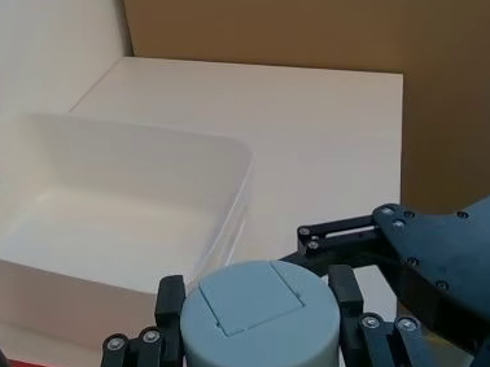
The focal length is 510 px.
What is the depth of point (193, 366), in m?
0.158
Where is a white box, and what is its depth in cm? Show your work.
Location: (51, 228)
Edges: (49, 334), (81, 118)
Size in the image = √((81 − 49)² + (334 − 118)²) = 218 px
Actual size ≈ 22.2 cm
Depth = focal length × actual size ÷ size in the image = 510 × 22.2 ÷ 218 = 51.9 cm
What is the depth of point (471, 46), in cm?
76.0
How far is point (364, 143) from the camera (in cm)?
67.6
